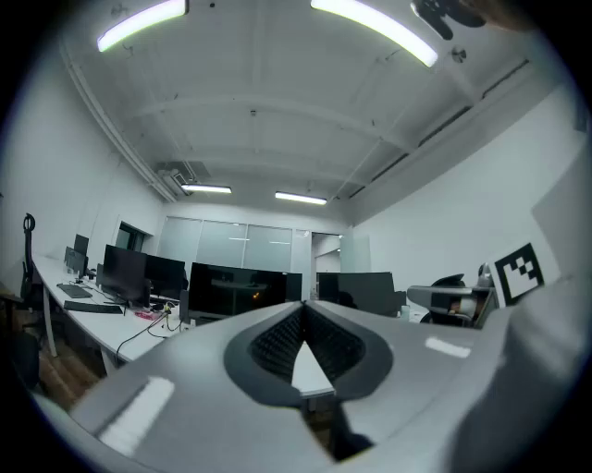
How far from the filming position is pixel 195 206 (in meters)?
3.123

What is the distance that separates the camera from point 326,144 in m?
2.343

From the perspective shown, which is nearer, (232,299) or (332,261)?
(232,299)

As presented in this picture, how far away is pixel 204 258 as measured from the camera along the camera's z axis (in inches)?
112.84

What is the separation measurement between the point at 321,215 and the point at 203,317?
3.471 metres

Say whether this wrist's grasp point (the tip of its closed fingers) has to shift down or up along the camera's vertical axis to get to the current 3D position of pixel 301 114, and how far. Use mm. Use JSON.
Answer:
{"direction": "up", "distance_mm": 1893}

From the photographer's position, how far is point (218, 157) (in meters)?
2.460

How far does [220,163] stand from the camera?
285.9 cm

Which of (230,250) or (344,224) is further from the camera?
(344,224)

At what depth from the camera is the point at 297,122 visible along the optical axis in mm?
1936

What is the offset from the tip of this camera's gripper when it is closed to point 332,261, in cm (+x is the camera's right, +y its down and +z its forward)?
(96.3, 69.4, 369.6)

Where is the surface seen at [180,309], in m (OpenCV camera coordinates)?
(-0.860, 0.551, 0.775)

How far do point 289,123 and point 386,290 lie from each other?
8.751 feet

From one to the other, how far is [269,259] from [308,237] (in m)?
1.102

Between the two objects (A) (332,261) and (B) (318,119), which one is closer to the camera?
(B) (318,119)

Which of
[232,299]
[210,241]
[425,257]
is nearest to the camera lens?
[232,299]

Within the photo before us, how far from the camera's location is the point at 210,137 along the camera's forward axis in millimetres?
2112

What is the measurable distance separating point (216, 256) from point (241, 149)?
7.928ft

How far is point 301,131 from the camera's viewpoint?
6.911 feet

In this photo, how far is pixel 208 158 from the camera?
2413 mm

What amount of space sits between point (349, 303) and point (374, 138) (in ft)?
8.845

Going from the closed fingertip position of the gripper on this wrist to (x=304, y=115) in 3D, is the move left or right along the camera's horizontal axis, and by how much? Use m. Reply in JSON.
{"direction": "right", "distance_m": 0.097}

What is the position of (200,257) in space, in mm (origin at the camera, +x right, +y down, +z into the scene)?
(-2268, 513, 2847)

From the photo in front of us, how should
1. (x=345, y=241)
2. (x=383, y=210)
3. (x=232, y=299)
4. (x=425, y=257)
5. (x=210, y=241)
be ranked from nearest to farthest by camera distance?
1. (x=232, y=299)
2. (x=425, y=257)
3. (x=383, y=210)
4. (x=210, y=241)
5. (x=345, y=241)

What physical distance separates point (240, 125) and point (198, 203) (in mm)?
2275

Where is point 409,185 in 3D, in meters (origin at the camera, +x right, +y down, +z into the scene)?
(1.995, -0.900, 2.032)

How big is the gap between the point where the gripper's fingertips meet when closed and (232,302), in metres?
0.813
